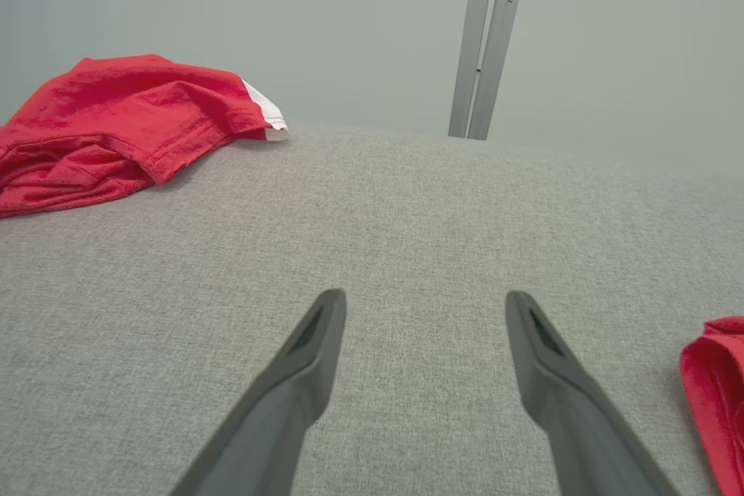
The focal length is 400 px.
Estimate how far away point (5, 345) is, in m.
0.179
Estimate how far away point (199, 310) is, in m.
0.203
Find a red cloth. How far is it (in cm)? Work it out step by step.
Position in the image: (116, 124)
Opposite edges: (41, 87), (87, 204)
Size in the image = √((87 - 41)² + (204 - 87)²) = 126 px
Physical size ≈ 8.3 cm
Distance from the camera = focal length × physical size / size in the image = 400 × 8.3 / 126 = 26.3 cm
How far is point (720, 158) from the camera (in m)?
0.760
